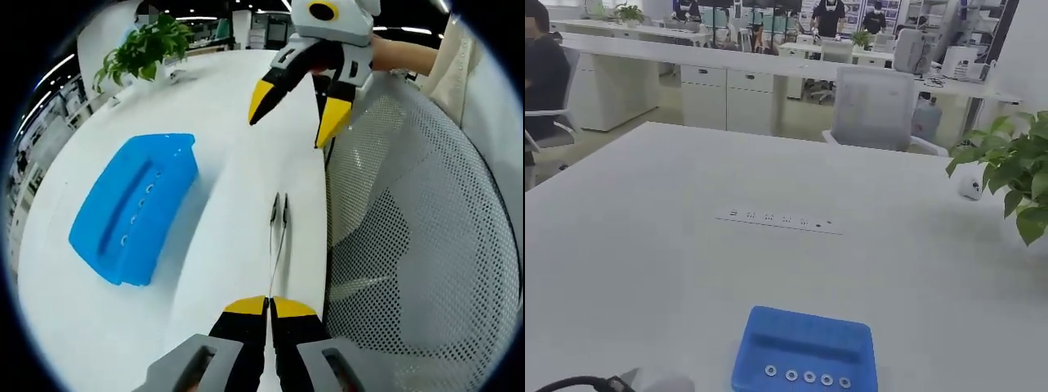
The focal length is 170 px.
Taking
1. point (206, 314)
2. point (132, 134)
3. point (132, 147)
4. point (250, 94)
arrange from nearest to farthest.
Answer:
point (206, 314), point (132, 147), point (132, 134), point (250, 94)

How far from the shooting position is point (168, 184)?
0.146m

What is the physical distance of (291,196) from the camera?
195mm

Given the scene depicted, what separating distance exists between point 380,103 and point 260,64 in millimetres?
664

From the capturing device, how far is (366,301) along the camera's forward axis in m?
0.137

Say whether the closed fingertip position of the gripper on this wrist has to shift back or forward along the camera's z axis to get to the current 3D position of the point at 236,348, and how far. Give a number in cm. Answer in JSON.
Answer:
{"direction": "back", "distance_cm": 6.6}

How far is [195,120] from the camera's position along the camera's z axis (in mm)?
276

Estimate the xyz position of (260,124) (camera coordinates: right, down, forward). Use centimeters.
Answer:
(-1.8, -15.1, 27.1)

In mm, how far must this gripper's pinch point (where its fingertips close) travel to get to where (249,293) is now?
35

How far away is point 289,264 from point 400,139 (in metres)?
0.206

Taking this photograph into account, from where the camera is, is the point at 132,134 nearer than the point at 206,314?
No

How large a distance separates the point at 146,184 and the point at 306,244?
8.60 inches

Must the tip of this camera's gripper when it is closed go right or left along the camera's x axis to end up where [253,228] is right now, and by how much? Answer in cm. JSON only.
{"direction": "left", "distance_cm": 2.1}

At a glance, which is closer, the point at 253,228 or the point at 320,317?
the point at 320,317

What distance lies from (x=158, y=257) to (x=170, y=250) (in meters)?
0.016

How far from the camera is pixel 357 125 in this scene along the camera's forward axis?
223 mm

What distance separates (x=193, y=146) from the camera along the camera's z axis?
0.772ft

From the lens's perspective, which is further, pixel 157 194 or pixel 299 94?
pixel 299 94

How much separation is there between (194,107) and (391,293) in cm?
46.0

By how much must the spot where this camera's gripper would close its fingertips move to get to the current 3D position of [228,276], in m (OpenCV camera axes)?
(-0.042, 0.000, 0.030)

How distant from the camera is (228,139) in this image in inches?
9.57

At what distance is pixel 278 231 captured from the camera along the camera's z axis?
0.172m

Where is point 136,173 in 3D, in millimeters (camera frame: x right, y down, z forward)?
(-197, -57, 189)

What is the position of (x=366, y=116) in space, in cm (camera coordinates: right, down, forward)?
(14.7, -14.9, 20.8)

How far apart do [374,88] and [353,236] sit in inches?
9.34

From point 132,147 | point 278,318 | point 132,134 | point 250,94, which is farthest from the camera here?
point 250,94

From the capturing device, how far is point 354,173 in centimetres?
22.0
